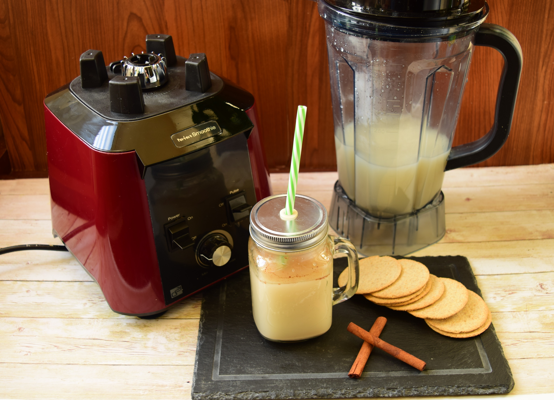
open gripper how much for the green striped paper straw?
0.7cm.
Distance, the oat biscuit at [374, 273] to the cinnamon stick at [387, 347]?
9.8cm.
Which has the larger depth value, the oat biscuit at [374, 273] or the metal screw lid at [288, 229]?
The oat biscuit.
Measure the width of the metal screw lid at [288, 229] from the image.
7.0cm.
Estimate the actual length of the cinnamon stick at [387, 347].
8.2cm.
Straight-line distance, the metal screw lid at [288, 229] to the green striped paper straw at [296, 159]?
6.3cm.
